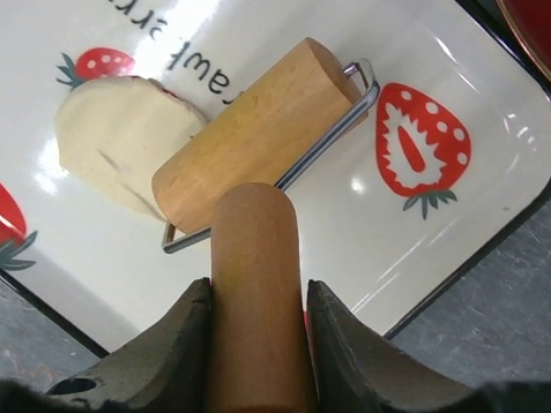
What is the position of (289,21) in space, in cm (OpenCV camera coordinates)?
(0.7, -8.9, 24.4)

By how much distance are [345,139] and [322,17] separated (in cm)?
5.9

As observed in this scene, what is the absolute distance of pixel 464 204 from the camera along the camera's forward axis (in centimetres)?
25.8

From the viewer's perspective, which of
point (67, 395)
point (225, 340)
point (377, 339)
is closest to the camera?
point (67, 395)

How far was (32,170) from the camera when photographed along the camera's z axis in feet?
0.898

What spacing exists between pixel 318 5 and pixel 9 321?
10.08 inches

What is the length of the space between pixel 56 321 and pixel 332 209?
17.0cm

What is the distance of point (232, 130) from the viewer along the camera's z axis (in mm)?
205

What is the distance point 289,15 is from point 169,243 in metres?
0.130

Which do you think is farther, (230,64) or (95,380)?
(230,64)

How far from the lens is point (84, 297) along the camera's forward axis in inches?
11.39

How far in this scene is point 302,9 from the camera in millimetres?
242

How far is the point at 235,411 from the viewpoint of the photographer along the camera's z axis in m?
0.103

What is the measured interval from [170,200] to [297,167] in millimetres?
58

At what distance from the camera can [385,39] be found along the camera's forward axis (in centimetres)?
24.3

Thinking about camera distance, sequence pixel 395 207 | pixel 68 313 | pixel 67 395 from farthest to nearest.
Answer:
pixel 68 313
pixel 395 207
pixel 67 395

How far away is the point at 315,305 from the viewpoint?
0.388ft

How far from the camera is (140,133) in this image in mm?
264

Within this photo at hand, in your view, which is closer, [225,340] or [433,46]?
[225,340]

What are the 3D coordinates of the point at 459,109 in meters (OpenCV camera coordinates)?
(0.089, -0.047, 0.247)

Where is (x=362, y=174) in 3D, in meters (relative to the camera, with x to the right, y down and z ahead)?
(0.045, -0.016, 0.260)

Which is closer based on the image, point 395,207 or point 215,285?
point 215,285

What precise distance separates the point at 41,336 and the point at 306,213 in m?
0.183
